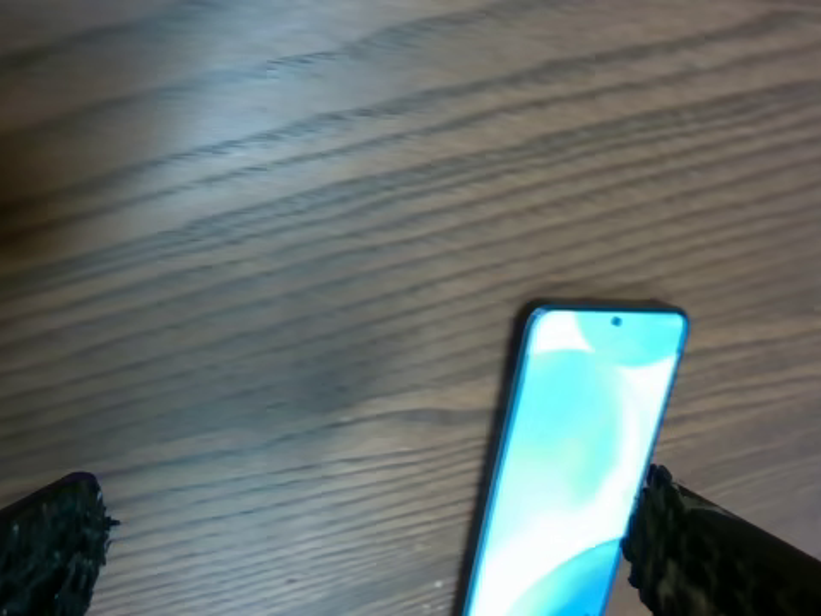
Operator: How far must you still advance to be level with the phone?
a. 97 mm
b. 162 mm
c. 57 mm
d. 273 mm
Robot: a
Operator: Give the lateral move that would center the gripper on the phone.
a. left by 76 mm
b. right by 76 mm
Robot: b
